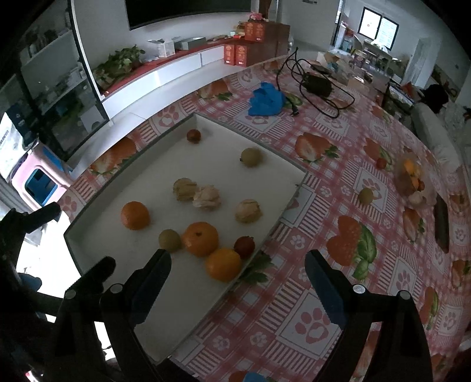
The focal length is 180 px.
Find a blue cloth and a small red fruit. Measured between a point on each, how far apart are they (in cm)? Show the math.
Blue cloth: at (267, 101), depth ≈ 33.7 cm
Small red fruit: at (244, 246), depth ≈ 18.8 cm
Difference in the image plane ≈ 26.3 cm
Depth difference = 33.7 − 18.8 = 14.9 cm
Total distance = √(difference in the image plane² + depth difference²) = √(26.3² + 14.9²) = 30.2 cm
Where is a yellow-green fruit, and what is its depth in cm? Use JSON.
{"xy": [169, 239], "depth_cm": 18.3}
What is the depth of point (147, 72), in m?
1.08
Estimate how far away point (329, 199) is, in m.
0.24
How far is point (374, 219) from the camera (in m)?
0.23
